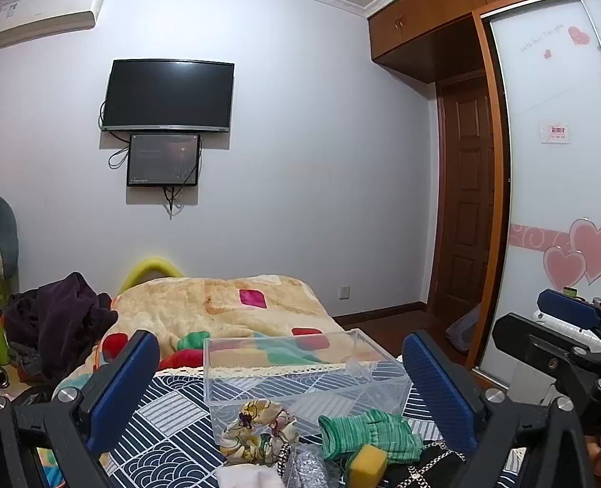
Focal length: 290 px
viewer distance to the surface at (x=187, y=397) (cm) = 35
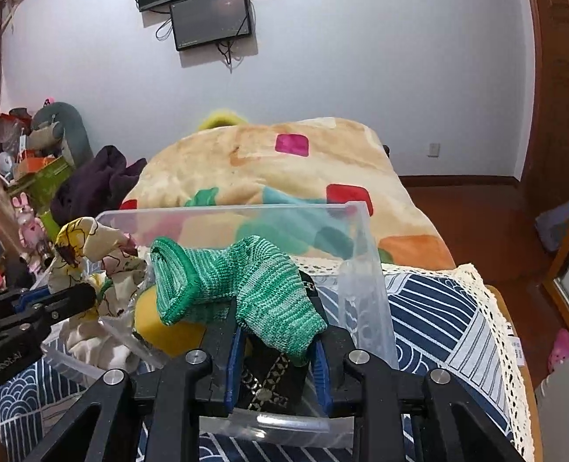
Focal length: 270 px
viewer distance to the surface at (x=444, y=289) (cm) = 20
